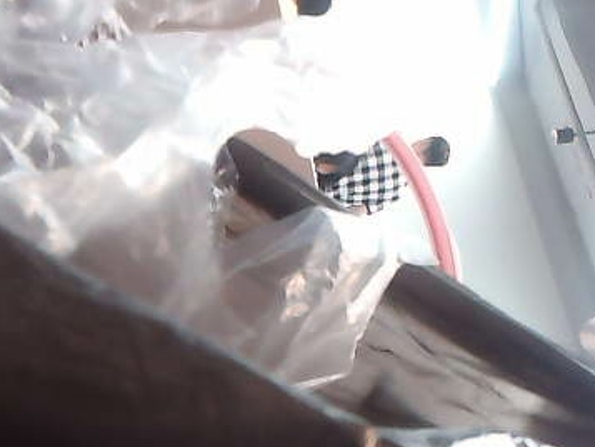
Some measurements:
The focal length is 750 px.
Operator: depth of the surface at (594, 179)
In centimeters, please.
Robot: ~500 cm
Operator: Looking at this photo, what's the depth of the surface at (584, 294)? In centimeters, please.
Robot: ~529 cm
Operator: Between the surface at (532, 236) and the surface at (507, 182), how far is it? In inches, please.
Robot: ~20 in
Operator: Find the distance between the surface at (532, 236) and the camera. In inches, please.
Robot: ~220 in
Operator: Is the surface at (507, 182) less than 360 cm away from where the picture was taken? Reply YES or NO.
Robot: NO
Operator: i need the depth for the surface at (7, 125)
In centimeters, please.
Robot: ~16 cm
